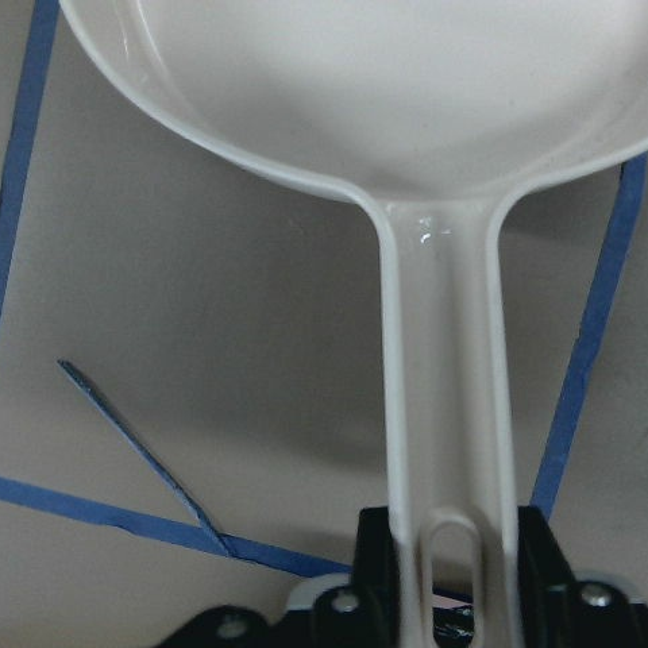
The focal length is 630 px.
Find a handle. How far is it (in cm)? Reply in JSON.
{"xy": [444, 347], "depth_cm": 15.6}
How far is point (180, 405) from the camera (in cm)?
25.6
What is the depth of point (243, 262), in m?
0.251
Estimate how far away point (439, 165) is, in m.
0.219
